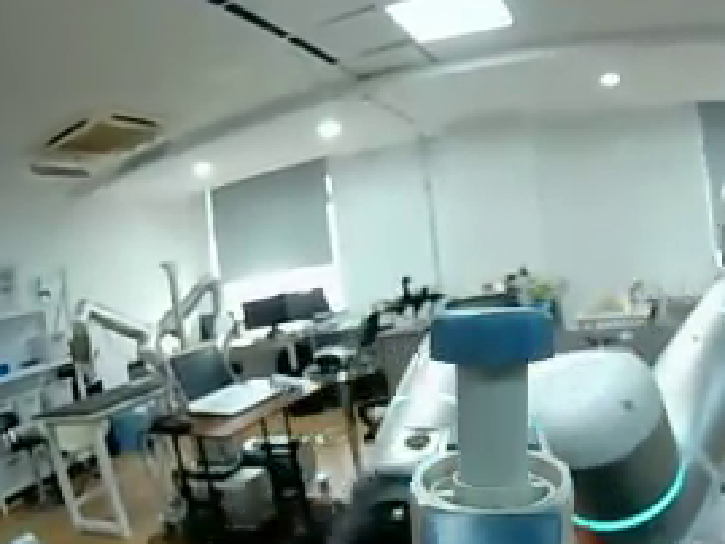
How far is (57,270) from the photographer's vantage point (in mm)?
4894

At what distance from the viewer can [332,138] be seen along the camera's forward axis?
17.394 feet

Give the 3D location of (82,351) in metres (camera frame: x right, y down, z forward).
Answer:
(-1.528, 0.350, 2.812)

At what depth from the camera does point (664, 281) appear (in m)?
4.673

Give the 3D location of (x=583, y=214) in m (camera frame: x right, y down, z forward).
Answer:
(1.975, -0.573, 4.939)

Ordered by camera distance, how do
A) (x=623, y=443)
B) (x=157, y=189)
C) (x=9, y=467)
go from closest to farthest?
(x=623, y=443) → (x=9, y=467) → (x=157, y=189)

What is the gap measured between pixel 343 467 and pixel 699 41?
142.87 inches

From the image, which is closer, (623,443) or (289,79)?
(623,443)

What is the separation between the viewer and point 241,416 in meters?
2.149

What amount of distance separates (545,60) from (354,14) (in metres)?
1.464

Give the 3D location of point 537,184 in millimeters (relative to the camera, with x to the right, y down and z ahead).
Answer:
(1580, -844, 5103)

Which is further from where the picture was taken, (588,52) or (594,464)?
(588,52)

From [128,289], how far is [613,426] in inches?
232.68

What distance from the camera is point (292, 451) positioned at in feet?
8.801

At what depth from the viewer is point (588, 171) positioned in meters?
4.918

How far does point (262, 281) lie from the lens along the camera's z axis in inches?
248.65

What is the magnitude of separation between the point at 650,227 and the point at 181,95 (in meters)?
4.044

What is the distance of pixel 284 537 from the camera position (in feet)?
8.144

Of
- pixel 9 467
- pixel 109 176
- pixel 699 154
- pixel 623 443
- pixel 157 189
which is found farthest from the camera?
pixel 157 189

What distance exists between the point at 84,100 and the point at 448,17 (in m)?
2.321

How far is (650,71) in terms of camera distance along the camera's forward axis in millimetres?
3829

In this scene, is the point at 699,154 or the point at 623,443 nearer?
the point at 623,443

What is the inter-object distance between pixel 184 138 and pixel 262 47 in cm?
166.8
